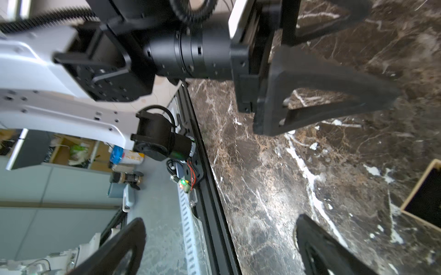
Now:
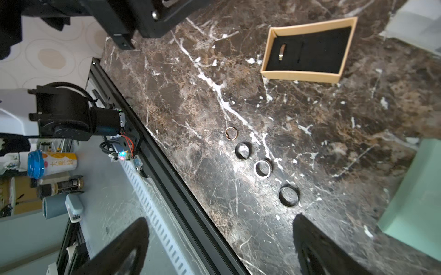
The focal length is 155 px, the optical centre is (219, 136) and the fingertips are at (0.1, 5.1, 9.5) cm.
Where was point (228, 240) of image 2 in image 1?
out of view
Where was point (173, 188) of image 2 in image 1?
[221, 251]
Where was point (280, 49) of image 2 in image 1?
out of view
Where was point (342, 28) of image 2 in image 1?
out of view
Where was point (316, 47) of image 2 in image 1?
out of view
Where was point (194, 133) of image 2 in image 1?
[264, 209]
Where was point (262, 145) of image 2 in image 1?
out of view
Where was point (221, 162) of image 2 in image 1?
[292, 268]
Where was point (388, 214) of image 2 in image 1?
out of view
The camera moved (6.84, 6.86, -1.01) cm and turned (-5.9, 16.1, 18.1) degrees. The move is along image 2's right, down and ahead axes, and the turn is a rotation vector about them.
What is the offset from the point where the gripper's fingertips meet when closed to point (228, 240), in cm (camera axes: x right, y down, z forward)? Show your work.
In image 1: out of view, so can't triangulate
Depth by eye ≈ 23.0 cm
Right of the camera ≈ 1.3 cm
Down from the camera ≈ 14.5 cm
From the fingertips = (right, down, depth) − fingertips = (1.3, 14.5, 23.0) − (0.1, 5.1, 9.5) = (1.2, 9.4, 13.5) cm
Between the fingers? no
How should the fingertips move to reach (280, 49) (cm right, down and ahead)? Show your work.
In image 1: out of view, so can't triangulate
Depth by eye ≈ 17.8 cm
Right of the camera ≈ 7.0 cm
Down from the camera ≈ -9.4 cm
From the fingertips = (right, down, depth) − fingertips = (7.0, -9.4, 17.8) − (0.1, 5.1, 9.5) = (6.9, -14.5, 8.3) cm
Between the fingers? no
